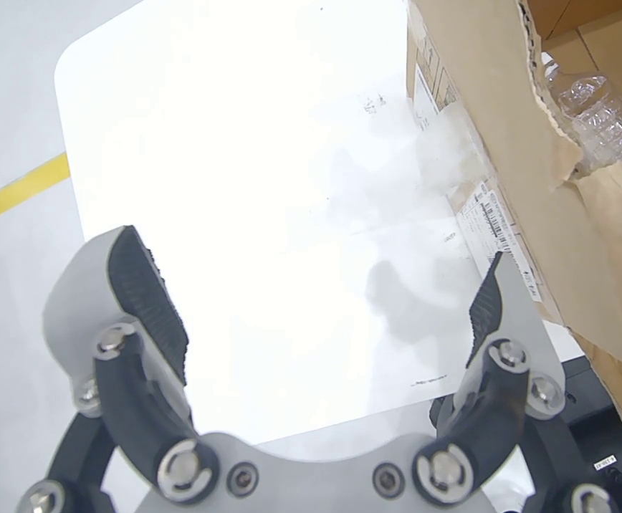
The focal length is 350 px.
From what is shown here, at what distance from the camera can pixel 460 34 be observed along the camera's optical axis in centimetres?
13.5

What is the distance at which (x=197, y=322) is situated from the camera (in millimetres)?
409

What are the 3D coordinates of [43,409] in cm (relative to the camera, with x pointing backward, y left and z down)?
(-119.2, 93.8, 53.7)

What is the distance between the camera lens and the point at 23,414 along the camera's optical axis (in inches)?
47.74

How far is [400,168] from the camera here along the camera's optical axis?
0.36m

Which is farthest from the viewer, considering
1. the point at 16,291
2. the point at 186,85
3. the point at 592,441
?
the point at 16,291

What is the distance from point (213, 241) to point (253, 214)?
0.190 ft

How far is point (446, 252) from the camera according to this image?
1.139 feet

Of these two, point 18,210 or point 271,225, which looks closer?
point 271,225

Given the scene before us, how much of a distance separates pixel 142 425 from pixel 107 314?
32 mm

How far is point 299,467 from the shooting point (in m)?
0.06

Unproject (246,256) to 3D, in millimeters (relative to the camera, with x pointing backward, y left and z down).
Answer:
(-397, 74, -1)

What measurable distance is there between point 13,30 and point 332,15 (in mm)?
1711

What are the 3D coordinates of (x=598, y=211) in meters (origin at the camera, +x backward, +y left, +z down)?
(-0.099, -0.088, -0.014)

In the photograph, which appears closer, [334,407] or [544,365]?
[544,365]

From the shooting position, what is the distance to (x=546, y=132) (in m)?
0.09

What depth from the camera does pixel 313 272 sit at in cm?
37.9

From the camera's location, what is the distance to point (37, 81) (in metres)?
1.26

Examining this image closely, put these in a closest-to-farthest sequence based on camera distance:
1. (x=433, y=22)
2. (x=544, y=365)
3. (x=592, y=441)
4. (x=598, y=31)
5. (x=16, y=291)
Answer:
1. (x=544, y=365)
2. (x=433, y=22)
3. (x=598, y=31)
4. (x=592, y=441)
5. (x=16, y=291)

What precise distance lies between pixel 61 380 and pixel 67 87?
1098 millimetres

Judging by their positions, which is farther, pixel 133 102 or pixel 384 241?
pixel 133 102

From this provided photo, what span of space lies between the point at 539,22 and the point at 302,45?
247 mm

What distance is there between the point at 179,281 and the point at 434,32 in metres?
0.36
